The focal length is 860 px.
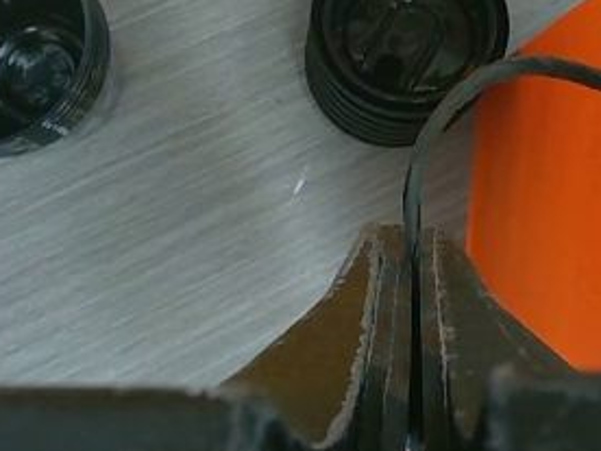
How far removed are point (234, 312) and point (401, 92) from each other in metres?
0.148

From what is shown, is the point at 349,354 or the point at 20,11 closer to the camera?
the point at 349,354

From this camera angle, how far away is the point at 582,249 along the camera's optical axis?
0.270 meters

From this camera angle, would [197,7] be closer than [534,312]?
No

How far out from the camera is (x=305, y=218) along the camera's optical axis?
0.454 meters

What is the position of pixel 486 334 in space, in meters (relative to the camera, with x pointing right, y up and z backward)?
(0.021, -0.012, -0.094)

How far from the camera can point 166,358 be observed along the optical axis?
0.454 meters

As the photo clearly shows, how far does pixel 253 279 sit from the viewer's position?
0.454m

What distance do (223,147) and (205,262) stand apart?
6.0cm

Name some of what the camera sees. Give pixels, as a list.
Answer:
- handle (451,99)

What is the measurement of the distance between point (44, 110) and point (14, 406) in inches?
15.98

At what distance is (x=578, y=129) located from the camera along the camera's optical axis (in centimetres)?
28.0

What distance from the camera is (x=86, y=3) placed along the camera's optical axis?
330mm

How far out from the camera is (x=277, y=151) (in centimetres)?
45.4

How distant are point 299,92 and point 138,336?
0.148 meters

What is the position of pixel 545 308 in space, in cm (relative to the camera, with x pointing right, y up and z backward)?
(8.8, -3.0, -30.4)

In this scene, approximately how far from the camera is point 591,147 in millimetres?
267
